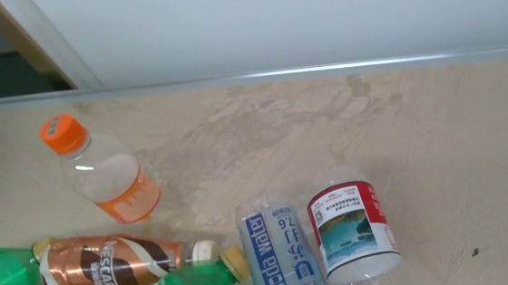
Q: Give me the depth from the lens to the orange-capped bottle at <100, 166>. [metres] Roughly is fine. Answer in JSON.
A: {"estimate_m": 0.31}
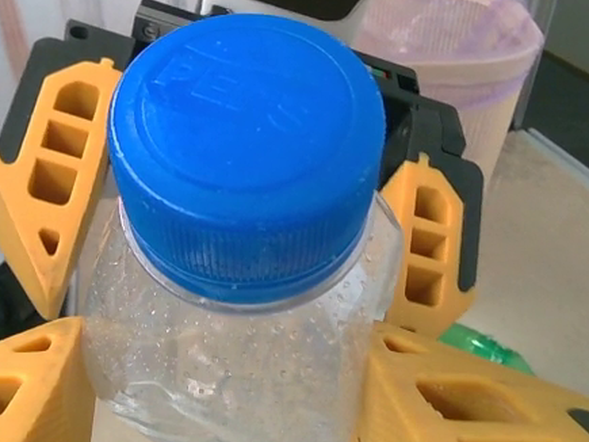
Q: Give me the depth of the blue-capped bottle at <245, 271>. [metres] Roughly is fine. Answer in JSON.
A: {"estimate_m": 0.06}
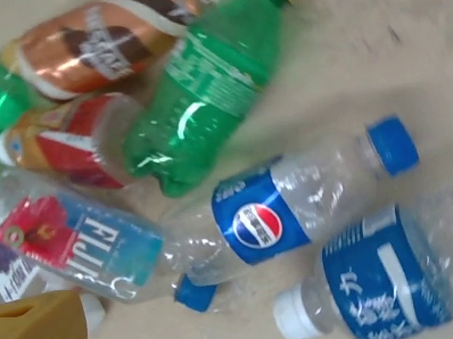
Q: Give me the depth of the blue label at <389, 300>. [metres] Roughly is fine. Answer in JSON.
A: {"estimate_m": 0.21}
